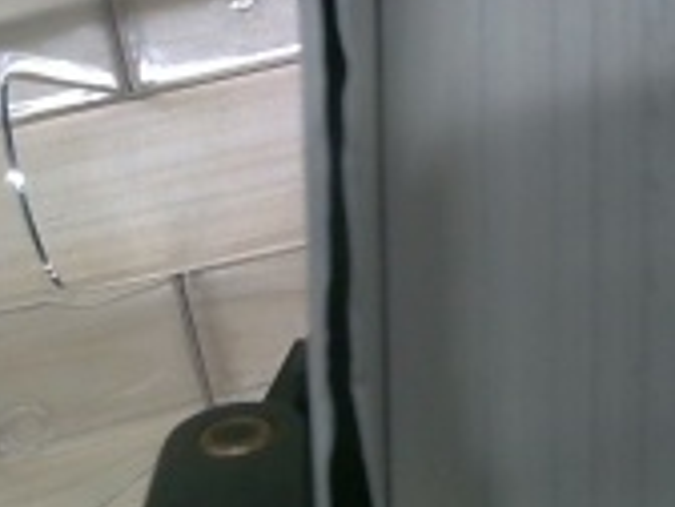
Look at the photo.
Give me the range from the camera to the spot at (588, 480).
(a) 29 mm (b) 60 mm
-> (b)
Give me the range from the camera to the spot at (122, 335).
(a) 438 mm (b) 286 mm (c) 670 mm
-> (b)
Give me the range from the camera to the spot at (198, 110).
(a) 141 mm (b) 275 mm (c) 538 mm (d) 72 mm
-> (b)
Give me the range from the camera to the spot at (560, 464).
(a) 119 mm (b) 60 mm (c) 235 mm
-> (b)
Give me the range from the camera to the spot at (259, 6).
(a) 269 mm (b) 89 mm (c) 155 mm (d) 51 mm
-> (a)
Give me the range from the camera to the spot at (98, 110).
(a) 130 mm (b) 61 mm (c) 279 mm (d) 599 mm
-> (c)
